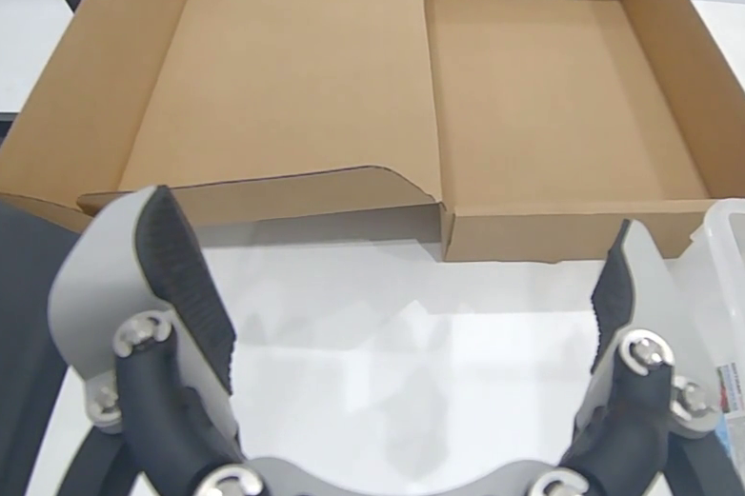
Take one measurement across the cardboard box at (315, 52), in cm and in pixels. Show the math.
True size ≈ 45.9 cm
Edge pixels: (67, 32), (741, 88)
Size in pixels = sqrt((741 - 67)^2 + (88 - 32)^2) = 676 px
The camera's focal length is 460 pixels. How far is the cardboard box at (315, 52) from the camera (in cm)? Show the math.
Depth = focal length * true size / size in pixels = 460 * 45.9 / 676 = 31.2 cm
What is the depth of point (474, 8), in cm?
43.6
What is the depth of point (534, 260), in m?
0.30
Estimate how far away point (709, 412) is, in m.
0.08
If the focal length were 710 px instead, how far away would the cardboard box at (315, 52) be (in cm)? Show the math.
Depth = focal length * true size / size in pixels = 710 * 45.9 / 676 = 48.2 cm
